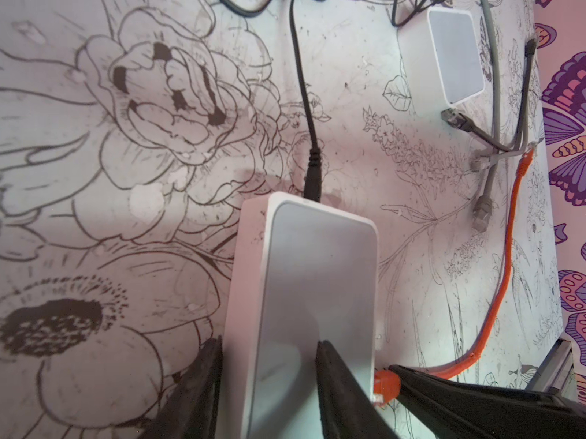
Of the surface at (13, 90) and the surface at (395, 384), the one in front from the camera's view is the surface at (13, 90).
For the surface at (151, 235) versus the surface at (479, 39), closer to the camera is the surface at (151, 235).
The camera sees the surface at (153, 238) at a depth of 3.3 inches.
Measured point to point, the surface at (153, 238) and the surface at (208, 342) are 1.6 inches apart.
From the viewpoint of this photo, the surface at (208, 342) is 3.5 inches away.
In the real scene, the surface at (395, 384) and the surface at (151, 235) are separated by 5.8 inches, point to point.
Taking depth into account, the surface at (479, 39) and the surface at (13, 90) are 17.7 inches apart.
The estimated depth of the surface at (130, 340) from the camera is 3.1 inches.
